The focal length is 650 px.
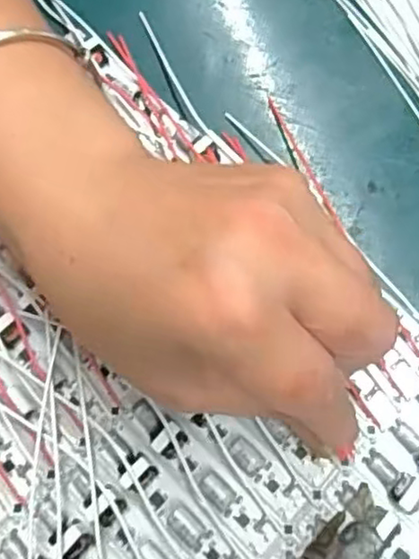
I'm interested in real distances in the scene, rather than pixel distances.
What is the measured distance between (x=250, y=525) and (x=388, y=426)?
6.0 cm

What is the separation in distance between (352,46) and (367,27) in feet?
0.041

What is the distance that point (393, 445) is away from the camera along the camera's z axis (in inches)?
9.60

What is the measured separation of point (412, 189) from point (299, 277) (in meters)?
0.123

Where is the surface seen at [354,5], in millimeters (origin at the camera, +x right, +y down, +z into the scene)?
(72, -136, 303)

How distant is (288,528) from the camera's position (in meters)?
0.241

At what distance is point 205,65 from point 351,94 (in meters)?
0.073

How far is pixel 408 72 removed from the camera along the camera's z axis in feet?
0.941

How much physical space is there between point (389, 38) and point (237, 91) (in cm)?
7.9

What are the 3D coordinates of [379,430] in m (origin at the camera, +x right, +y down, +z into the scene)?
(0.065, 0.056, 0.245)

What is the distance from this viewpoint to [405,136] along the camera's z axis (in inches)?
11.04

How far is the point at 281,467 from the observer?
0.808ft

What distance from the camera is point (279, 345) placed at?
0.572 ft

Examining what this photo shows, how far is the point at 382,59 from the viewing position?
0.961ft

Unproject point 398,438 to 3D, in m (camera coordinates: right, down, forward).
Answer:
(0.070, 0.058, 0.240)

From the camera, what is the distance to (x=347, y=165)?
28.2 centimetres

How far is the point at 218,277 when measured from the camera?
6.64 inches
